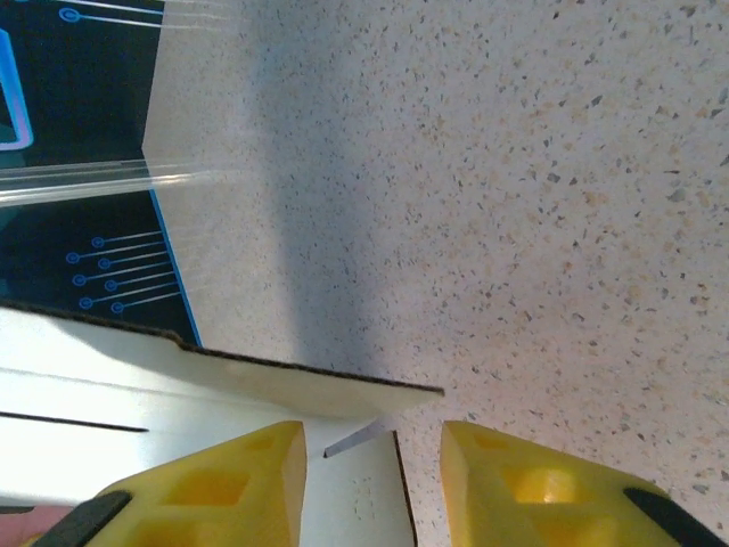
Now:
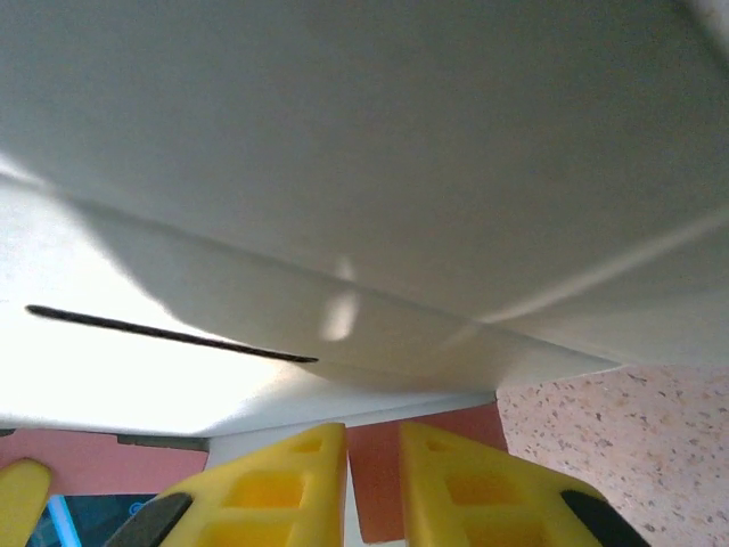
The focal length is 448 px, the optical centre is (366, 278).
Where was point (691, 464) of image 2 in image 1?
hidden
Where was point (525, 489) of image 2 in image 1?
on the gripper
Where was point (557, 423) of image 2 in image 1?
hidden
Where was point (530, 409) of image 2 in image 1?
hidden
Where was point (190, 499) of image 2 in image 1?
on the gripper
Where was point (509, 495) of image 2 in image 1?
on the gripper
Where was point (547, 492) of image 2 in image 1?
on the gripper
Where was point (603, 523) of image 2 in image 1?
on the gripper
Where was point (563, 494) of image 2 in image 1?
on the gripper
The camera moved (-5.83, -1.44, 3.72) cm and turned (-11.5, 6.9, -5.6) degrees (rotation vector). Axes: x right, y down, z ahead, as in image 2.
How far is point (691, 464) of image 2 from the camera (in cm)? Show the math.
Same point in image 1: hidden, so can't triangulate
Depth: about 16.2 cm
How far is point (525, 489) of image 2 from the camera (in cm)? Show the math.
Same point in image 1: it moves with the camera, so can't triangulate
Depth: about 6.4 cm
